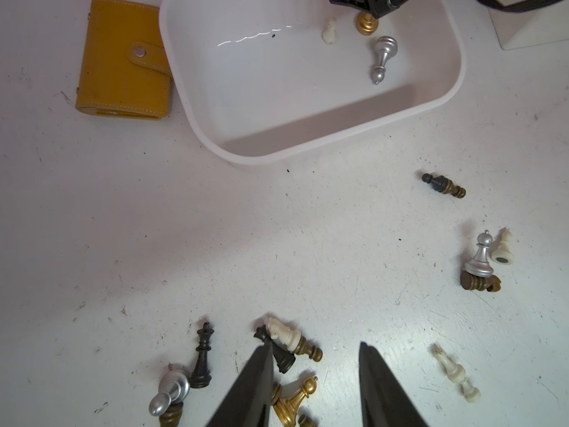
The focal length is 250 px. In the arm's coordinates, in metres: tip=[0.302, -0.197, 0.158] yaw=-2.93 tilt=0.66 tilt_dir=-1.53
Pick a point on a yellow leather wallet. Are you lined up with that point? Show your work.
Yellow leather wallet: at (121, 58)
Spot straight below the gripper: (293, 304)
Offset right in the image: about -0.164 m
Offset up in the image: about 0.213 m
Image right, in the arm's axes = (cos(yaw), sin(yaw)) = (cos(-2.93), sin(-2.93)) = (-0.978, -0.210)
Image up, in the arm's axes = (-sin(yaw), cos(yaw)) = (0.210, -0.978)
Move = offset right * image right + offset up * image up = -0.164 * (-0.978, -0.210) + 0.213 * (0.210, -0.978) = (0.205, -0.174) m
New position = tip + move = (0.302, -0.197) + (0.205, -0.174) = (0.507, -0.371) m
Distance to move = sqrt(0.205^2 + (-0.174)^2) = 0.269 m
Lined up (within 0.02 m)? 0.269 >= 0.02, so no
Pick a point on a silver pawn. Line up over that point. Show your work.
Silver pawn: at (382, 58)
Spot straight below the gripper: (293, 304)
Offset right in the image: about 0.096 m
Offset up in the image: about 0.246 m
Image right, in the arm's axes = (cos(yaw), sin(yaw)) = (cos(-2.93), sin(-2.93)) = (-0.978, -0.210)
Image up, in the arm's axes = (-sin(yaw), cos(yaw)) = (0.210, -0.978)
Move = offset right * image right + offset up * image up = 0.096 * (-0.978, -0.210) + 0.246 * (0.210, -0.978) = (-0.042, -0.261) m
New position = tip + move = (0.302, -0.197) + (-0.042, -0.261) = (0.260, -0.458) m
Distance to move = sqrt((-0.042)^2 + (-0.261)^2) = 0.264 m
Already lined up (within 0.02 m)? 0.264 >= 0.02, so no
